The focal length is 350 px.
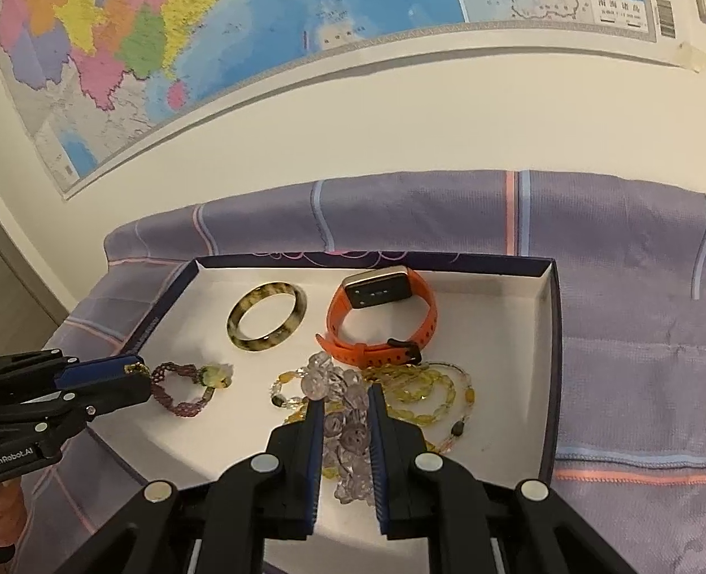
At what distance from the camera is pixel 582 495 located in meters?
0.107

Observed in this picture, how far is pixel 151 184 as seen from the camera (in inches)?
15.92

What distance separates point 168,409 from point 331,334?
135 mm

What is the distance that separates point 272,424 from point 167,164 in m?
0.346

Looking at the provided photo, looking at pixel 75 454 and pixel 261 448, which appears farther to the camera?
pixel 75 454

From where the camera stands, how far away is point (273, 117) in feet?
0.908

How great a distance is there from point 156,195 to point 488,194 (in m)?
0.416

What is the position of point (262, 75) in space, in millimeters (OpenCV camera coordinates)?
(-74, -180, 246)

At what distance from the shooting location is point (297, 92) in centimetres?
25.2

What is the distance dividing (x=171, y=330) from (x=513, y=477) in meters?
0.277

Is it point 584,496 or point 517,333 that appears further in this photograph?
point 517,333

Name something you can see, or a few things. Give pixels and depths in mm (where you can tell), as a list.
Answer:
- yellow beads [420, 391]: 170 mm
- clear bracelet [341, 433]

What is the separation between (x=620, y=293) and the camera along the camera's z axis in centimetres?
17.0

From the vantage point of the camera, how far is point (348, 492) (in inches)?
4.73

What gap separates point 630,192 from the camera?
0.182 meters

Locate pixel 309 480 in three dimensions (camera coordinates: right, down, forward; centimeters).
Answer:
(-1.0, 4.4, 7.0)

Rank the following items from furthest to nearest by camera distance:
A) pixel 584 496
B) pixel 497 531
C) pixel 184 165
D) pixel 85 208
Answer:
pixel 85 208, pixel 184 165, pixel 584 496, pixel 497 531

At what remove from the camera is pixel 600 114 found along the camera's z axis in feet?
0.560
